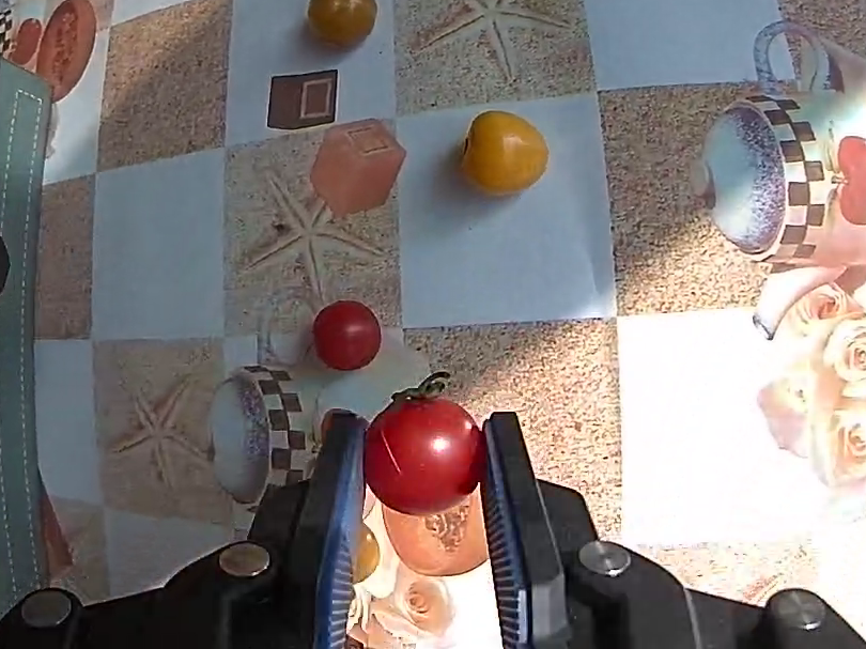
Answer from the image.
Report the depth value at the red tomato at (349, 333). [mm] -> 185 mm
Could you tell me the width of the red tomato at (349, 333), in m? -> 0.020 m
